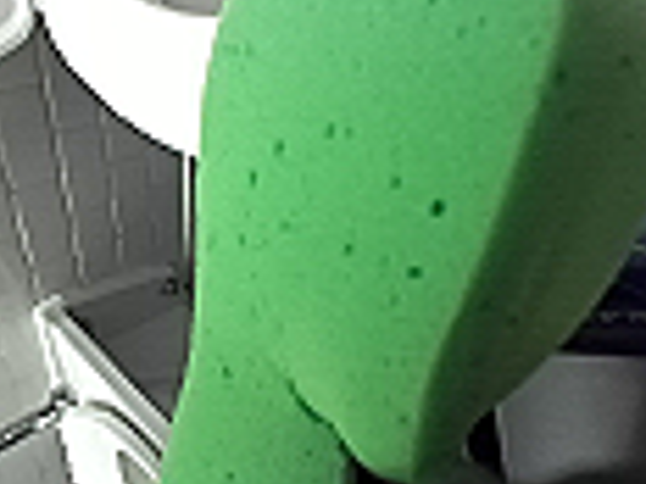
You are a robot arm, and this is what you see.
Pixel (75, 369) is at a depth of 819 millimetres.
Pixel (158, 208) is at a depth of 948 millimetres.
Pixel (169, 319) is at a depth of 1040 millimetres.
